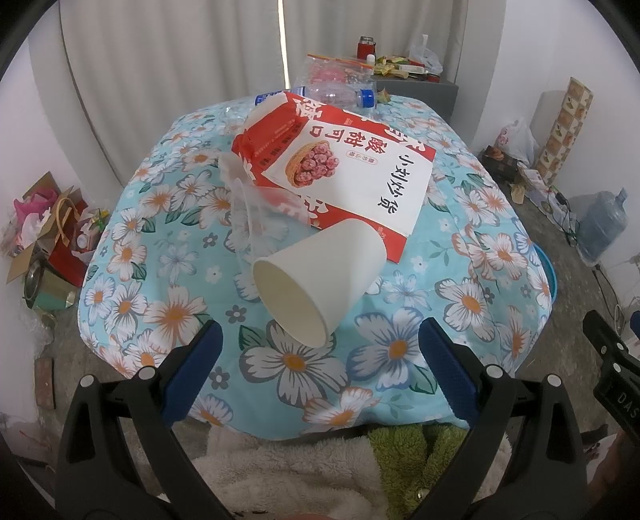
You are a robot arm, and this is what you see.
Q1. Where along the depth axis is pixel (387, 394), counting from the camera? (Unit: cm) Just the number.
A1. 15.5

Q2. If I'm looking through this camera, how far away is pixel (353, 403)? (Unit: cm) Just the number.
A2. 15.3

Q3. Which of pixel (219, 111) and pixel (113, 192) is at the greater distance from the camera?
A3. pixel (113, 192)

